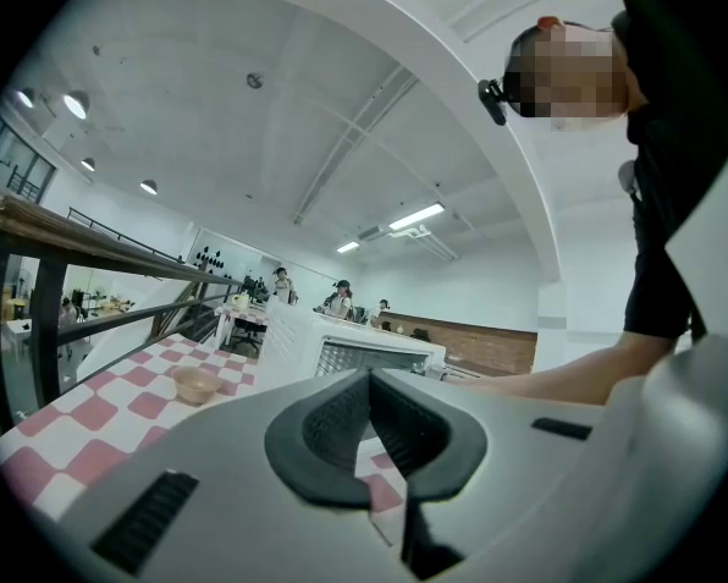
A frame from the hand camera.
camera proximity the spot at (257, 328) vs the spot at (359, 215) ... The spot at (257, 328).
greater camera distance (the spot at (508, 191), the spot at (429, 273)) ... The spot at (429, 273).
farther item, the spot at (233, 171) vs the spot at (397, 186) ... The spot at (233, 171).
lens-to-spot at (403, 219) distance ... 294 cm.
